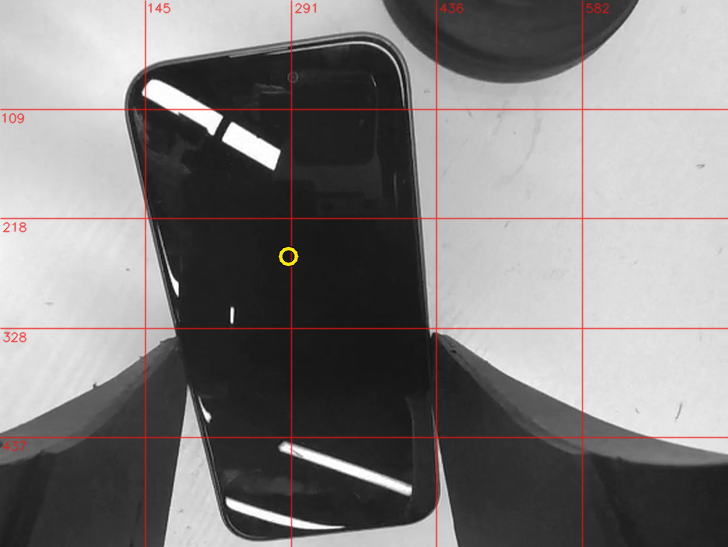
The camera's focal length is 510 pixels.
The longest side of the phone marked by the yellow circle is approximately 15.0 cm.
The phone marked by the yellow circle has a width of 7.2 cm.
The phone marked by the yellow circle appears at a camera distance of 14.1 cm.
